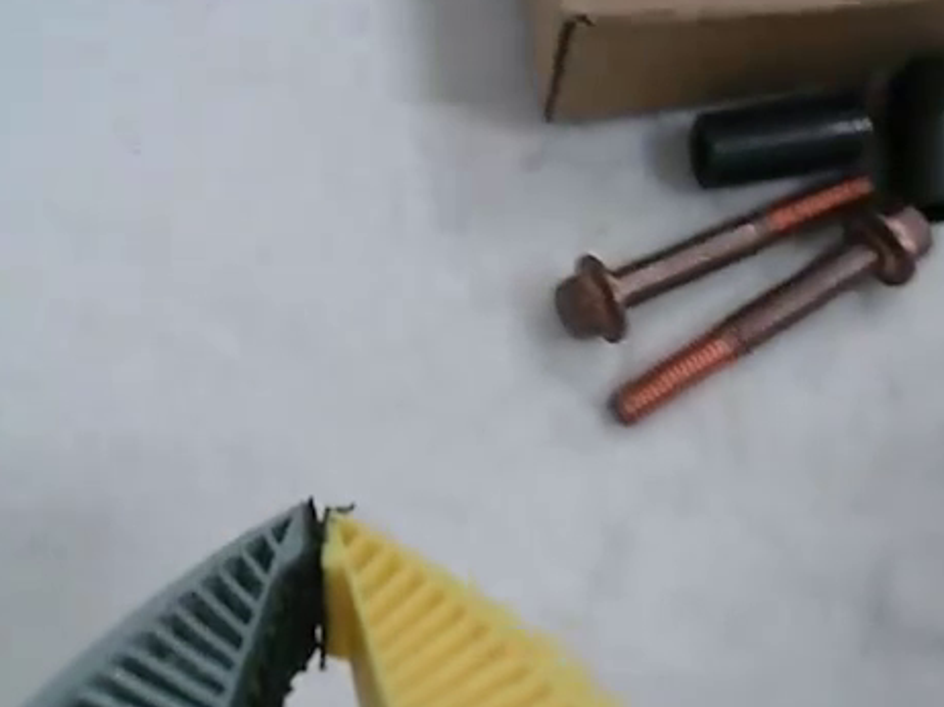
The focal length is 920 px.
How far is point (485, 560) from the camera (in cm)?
21.1
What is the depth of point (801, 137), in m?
0.222
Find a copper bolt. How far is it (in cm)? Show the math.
Pixel: (885, 246)
Edge pixels: (641, 373), (928, 226)
Size in pixels = √((928 - 641)² + (373 - 226)²) = 322 px
Physical size ≈ 7.5 cm
Depth = focal length · physical size / size in pixels = 920 · 7.5 / 322 = 21.4 cm
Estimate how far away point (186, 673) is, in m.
0.095
